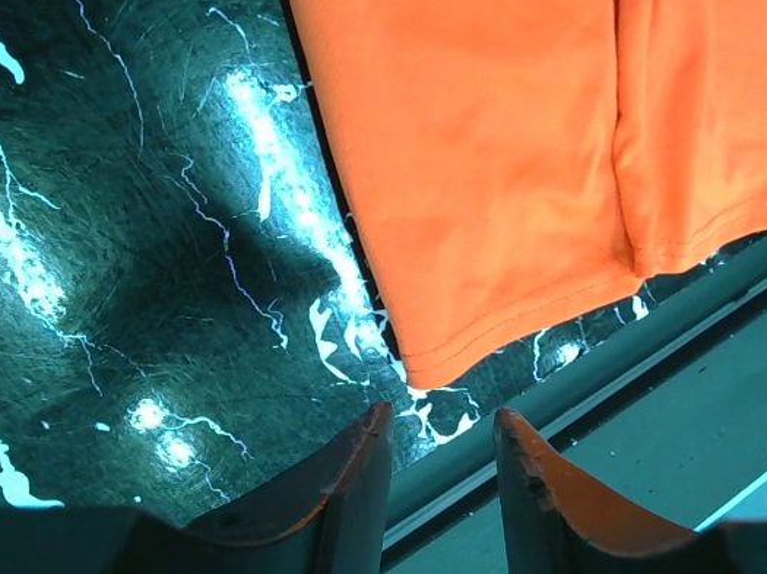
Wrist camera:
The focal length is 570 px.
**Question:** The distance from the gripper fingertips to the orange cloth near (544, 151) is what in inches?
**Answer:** It measures 4.6 in.

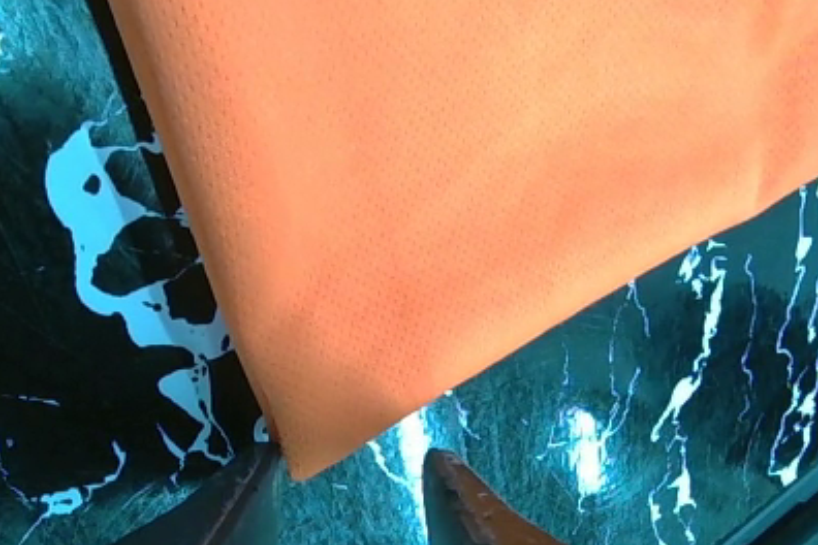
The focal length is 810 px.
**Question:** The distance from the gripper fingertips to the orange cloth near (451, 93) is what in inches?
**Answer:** It measures 2.7 in.

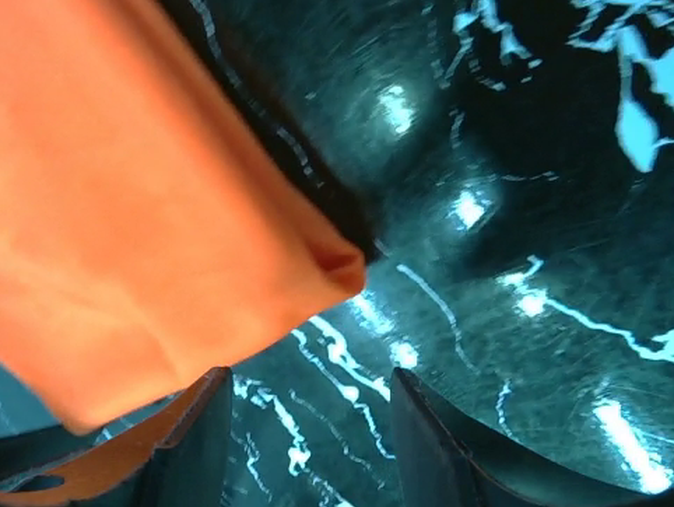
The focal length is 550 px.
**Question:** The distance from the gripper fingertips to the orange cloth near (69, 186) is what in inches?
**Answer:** It measures 4.0 in.

